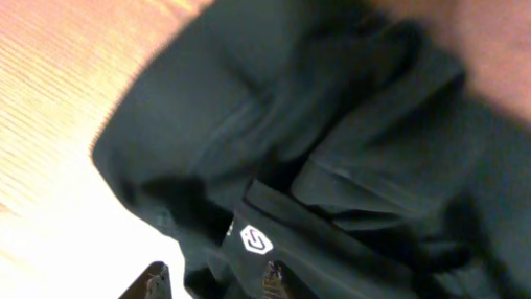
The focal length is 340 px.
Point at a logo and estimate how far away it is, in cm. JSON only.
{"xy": [258, 245], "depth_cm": 18.9}
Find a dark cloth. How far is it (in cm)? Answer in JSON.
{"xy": [297, 128], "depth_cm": 20.4}
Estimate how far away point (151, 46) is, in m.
0.21
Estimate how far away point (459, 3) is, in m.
0.18
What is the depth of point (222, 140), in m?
0.22
